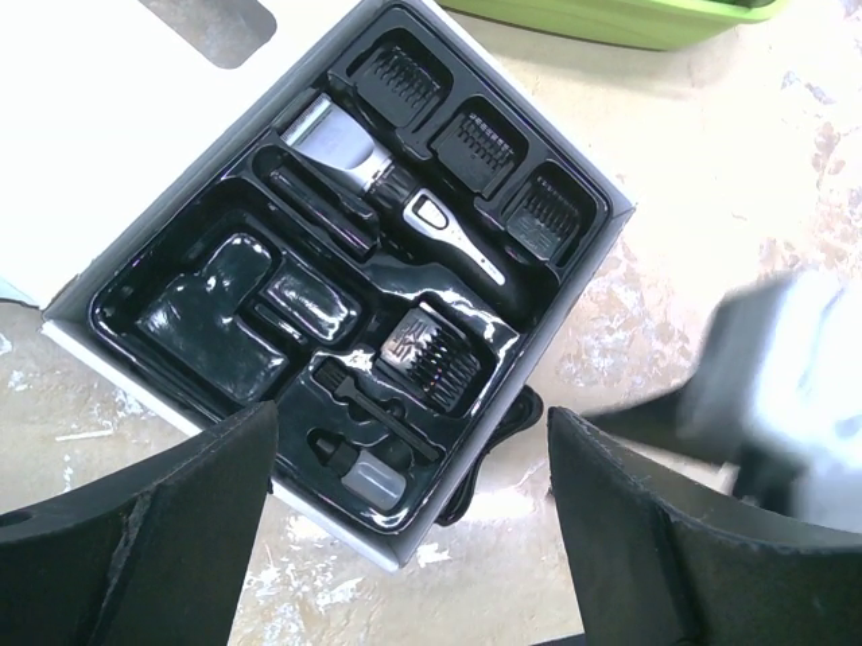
**Question:** am i left of the small bottle
Answer yes or no.
**Answer:** no

**Question:** In gripper-forward terms, how far away is the small bottle from the tips, in metres?
**Answer:** 0.046 m

